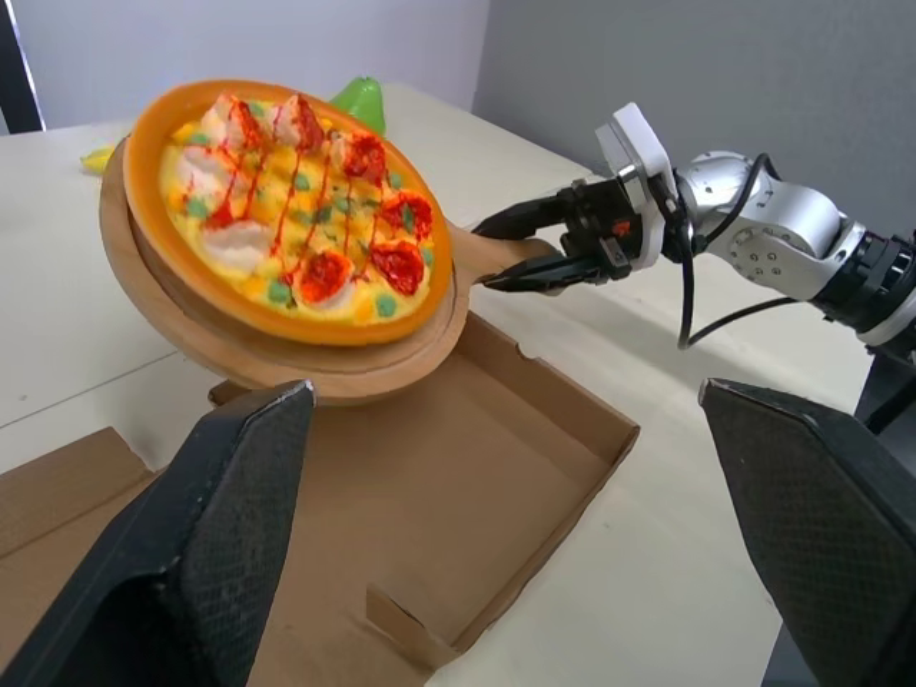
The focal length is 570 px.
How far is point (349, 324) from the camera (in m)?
0.27
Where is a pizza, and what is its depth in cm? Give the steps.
Position in the image: (291, 199)
Edges: (168, 144), (433, 276)
Size in the image = sqrt((433 - 168)^2 + (276 - 144)^2) = 296 px
Actual size: about 14.3 cm
Depth = focal length * actual size / size in the image = 570 * 14.3 / 296 = 27.5 cm
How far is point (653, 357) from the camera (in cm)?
47.6
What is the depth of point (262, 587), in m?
0.07
